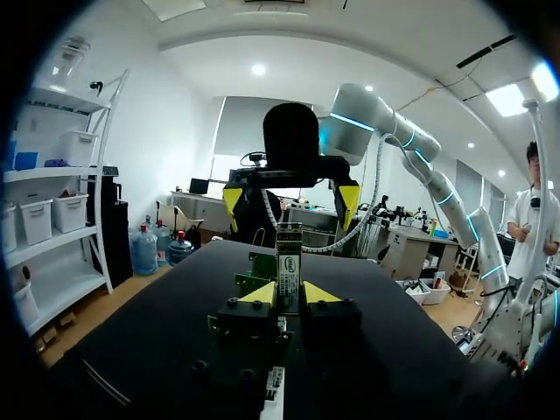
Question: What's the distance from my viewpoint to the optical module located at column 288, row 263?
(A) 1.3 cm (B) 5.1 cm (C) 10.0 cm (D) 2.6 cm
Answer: (C) 10.0 cm

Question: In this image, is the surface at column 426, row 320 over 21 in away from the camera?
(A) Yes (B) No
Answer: (B) No

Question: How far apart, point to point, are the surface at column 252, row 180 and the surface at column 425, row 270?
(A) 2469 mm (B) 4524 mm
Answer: (A) 2469 mm

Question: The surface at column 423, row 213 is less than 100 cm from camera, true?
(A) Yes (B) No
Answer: (B) No

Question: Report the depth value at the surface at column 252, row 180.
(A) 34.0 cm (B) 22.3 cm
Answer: (B) 22.3 cm

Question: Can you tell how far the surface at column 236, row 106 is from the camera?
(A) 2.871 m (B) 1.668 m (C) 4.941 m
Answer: (A) 2.871 m

